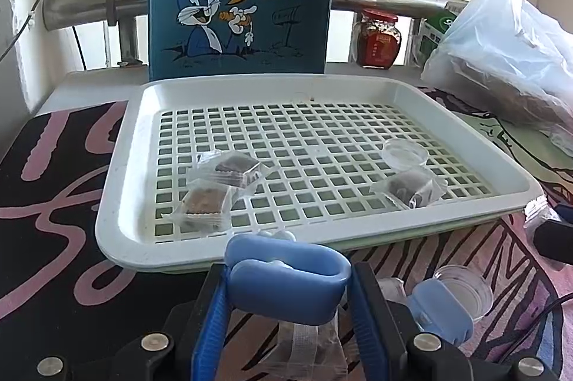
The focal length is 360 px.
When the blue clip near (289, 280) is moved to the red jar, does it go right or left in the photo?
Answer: Right.
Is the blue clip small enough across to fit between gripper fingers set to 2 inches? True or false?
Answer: True.
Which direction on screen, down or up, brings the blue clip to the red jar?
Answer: Up.
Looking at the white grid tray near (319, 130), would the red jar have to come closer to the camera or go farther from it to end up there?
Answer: Closer.
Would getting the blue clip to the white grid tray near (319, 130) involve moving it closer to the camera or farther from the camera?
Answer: Farther.
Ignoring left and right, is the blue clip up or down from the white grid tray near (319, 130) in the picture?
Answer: Down.
